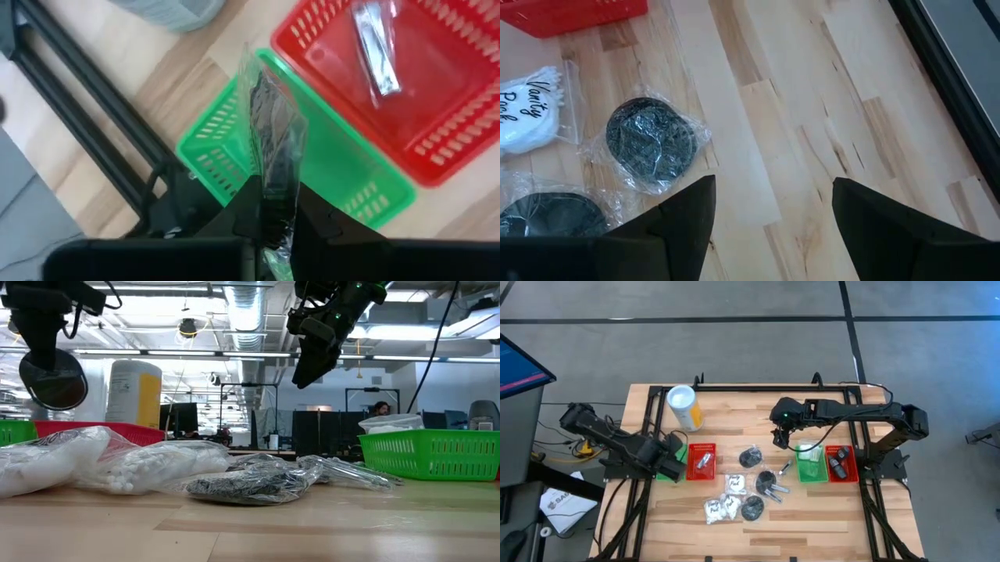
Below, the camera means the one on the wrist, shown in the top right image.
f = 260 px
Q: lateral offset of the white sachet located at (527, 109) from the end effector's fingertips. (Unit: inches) left 8.5 inches
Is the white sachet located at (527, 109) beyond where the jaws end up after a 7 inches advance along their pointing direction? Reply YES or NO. NO
